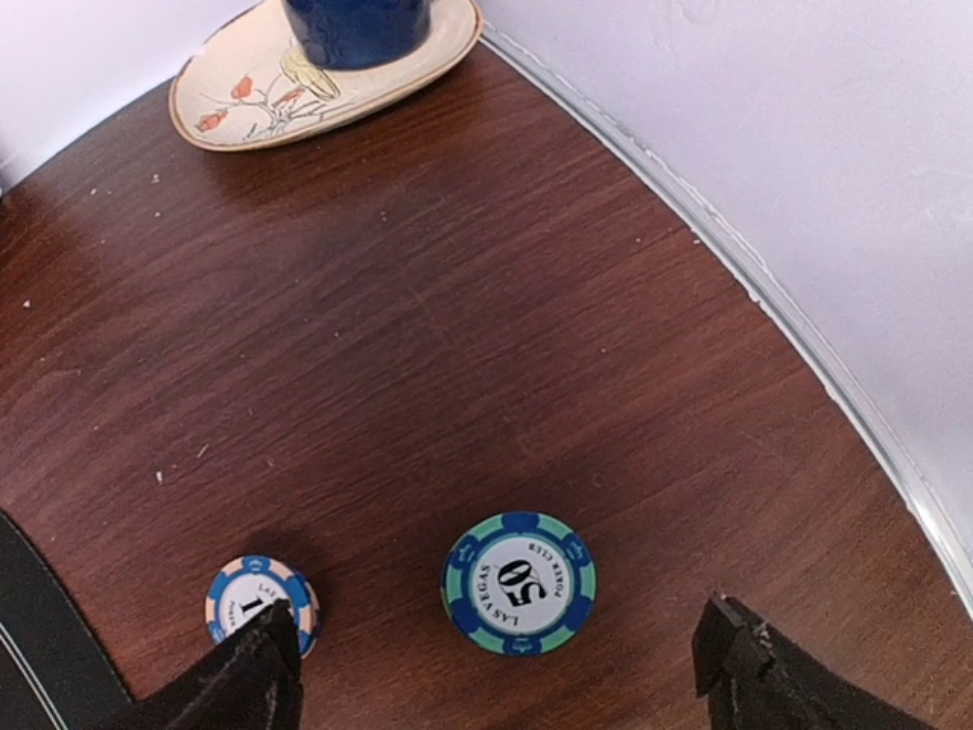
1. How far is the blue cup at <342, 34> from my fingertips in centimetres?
28.7
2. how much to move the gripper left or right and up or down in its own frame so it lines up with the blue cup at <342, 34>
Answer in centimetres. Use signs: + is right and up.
[-8.5, 15.7]
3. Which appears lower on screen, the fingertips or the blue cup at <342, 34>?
the fingertips
